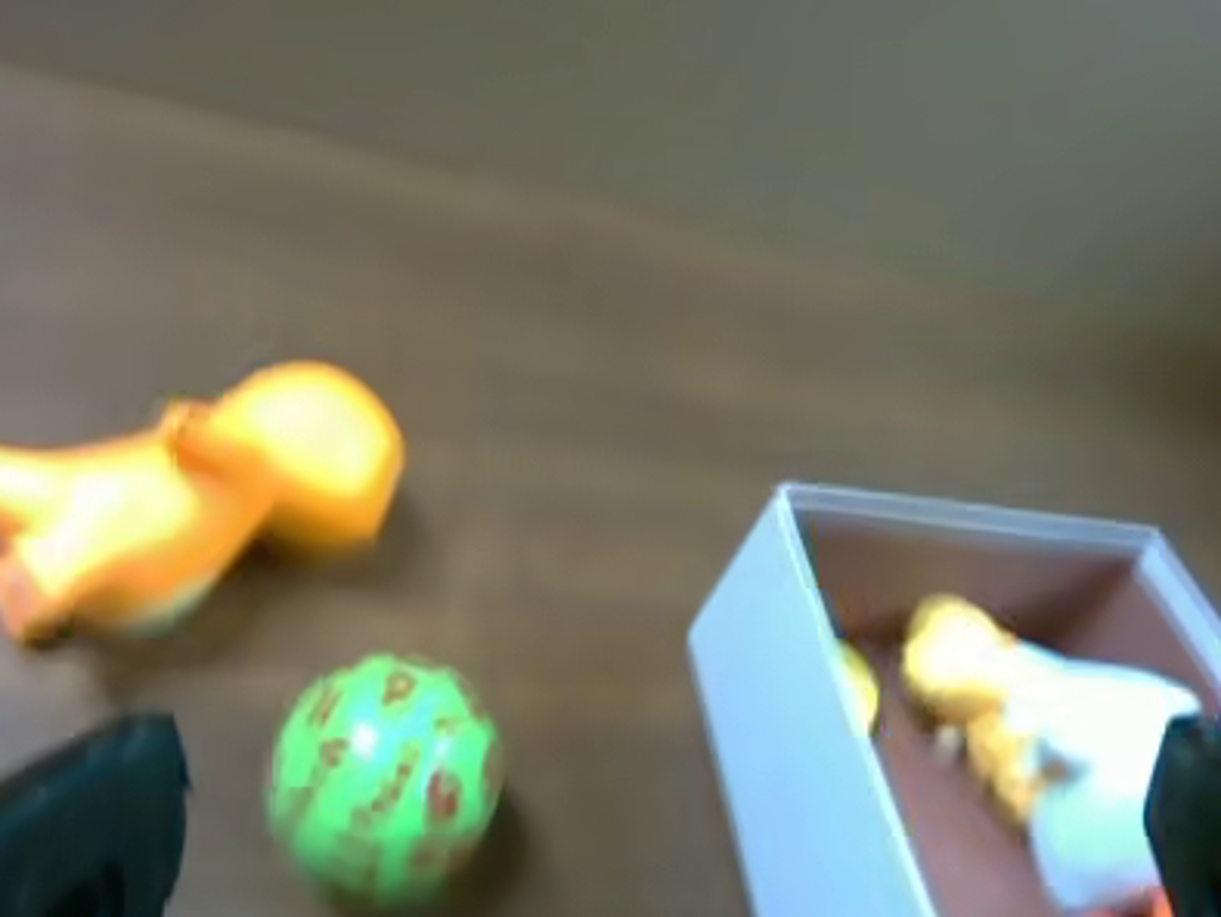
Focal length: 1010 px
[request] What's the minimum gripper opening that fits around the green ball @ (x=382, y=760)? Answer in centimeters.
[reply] Best guess: 6.3 centimeters.
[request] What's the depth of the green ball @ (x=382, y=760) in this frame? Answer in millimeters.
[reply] I'd say 269 millimeters.
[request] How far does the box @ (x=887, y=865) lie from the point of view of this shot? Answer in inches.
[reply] It's roughly 10.9 inches from the lens.
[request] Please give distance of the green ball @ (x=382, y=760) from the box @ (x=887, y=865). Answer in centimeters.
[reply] Looks like 14.1 centimeters.
